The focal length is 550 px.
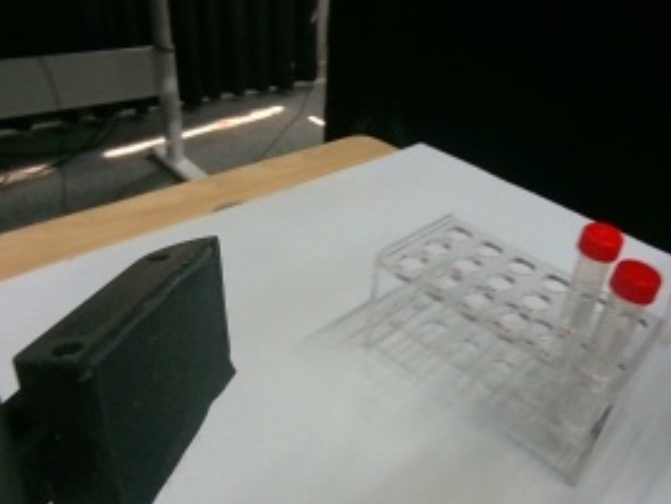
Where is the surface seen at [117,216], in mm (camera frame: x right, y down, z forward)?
(-193, -32, 524)

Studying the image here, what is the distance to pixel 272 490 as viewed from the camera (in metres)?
0.280

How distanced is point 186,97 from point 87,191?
75.1 centimetres

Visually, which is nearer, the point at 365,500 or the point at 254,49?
the point at 365,500

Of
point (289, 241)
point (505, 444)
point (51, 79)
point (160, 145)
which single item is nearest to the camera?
point (505, 444)

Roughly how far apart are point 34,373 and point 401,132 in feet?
5.315

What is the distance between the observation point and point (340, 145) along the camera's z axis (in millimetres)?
692

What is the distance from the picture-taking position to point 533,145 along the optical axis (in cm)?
116.0

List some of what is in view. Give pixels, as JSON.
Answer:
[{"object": "clear plastic rack", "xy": [469, 310]}]

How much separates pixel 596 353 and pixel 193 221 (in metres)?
0.348

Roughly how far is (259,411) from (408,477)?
9.2cm

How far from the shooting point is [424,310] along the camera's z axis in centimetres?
38.9

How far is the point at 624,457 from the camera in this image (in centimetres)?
29.6

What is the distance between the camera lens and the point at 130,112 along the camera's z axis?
7.460ft

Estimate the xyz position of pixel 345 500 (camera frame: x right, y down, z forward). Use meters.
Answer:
(0.006, 0.123, 0.275)

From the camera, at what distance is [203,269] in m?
0.090

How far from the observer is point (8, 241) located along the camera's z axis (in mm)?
484

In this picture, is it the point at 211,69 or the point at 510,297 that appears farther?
the point at 211,69
